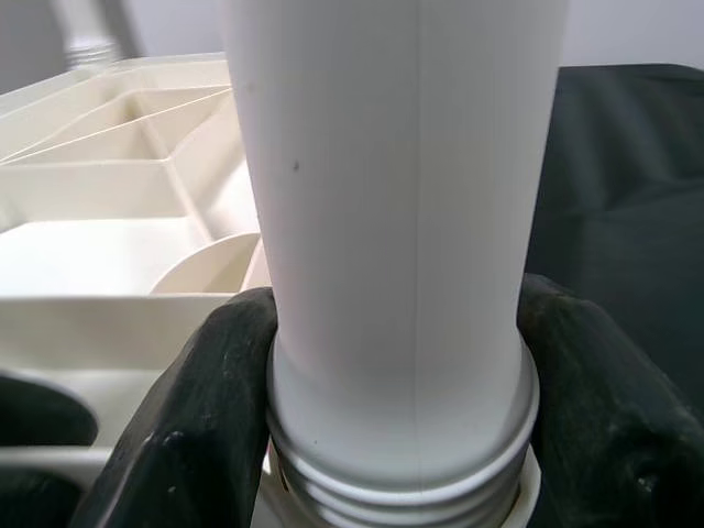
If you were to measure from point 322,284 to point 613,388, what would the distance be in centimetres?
4.0

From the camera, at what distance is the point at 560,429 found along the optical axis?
0.208 ft

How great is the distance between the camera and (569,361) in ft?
0.211

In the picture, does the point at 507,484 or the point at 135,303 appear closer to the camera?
the point at 507,484

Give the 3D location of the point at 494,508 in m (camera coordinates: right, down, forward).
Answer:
(0.021, 0.037, 0.066)

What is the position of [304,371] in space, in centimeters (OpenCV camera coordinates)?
(-0.7, 1.6, 6.4)

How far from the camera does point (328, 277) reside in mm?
56

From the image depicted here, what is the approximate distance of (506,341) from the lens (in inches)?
2.47

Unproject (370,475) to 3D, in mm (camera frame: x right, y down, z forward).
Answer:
(2, 30, 62)

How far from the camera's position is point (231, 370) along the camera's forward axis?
65 millimetres

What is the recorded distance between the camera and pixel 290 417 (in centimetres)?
6.7

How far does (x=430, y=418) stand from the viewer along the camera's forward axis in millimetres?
61

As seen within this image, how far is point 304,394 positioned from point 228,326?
17 millimetres

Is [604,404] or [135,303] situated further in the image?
[135,303]

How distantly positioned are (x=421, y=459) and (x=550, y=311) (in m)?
0.031

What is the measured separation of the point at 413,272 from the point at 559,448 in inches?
1.39

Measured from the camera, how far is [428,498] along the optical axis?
6.1cm

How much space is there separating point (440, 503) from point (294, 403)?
25 mm

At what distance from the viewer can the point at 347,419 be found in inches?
2.45

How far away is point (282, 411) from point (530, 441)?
0.039 meters
